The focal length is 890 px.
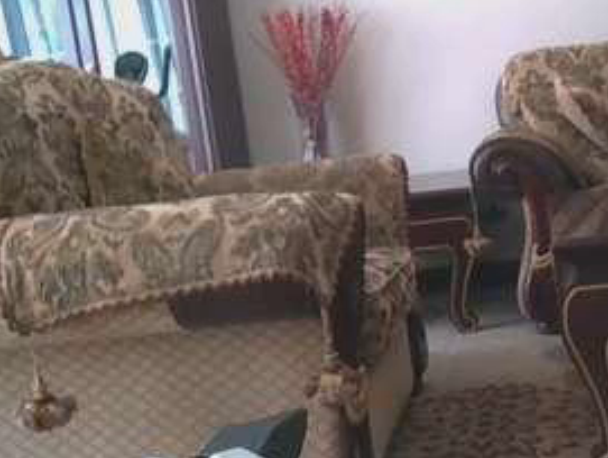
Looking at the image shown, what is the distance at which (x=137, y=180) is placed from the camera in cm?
207.8

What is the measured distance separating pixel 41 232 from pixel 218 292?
0.338 metres

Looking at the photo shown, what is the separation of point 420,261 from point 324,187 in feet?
4.318

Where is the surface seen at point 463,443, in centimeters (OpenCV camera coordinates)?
(37.6, 50.7, 206.4)

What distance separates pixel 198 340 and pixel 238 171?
0.944 metres

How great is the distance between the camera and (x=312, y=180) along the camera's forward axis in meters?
2.397

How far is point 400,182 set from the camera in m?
2.365

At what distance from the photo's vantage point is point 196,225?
150.9cm

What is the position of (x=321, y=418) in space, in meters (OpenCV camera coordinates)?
(0.036, 0.341, 1.615)

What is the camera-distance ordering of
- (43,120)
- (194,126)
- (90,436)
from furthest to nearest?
1. (194,126)
2. (43,120)
3. (90,436)

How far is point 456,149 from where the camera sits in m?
3.759

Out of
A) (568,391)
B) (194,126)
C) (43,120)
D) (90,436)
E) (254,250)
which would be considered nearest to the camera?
(254,250)

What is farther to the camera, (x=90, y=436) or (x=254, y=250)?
(x=90, y=436)

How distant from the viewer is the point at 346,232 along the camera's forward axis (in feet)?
4.988

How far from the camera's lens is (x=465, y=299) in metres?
2.992

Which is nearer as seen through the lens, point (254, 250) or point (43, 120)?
point (254, 250)

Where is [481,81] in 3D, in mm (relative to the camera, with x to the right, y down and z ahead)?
(751, -625, 3692)

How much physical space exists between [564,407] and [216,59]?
2.175m

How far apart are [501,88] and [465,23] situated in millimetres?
403

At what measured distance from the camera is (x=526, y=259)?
9.499ft

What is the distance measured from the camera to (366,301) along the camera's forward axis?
1.811m

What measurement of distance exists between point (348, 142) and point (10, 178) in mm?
2140
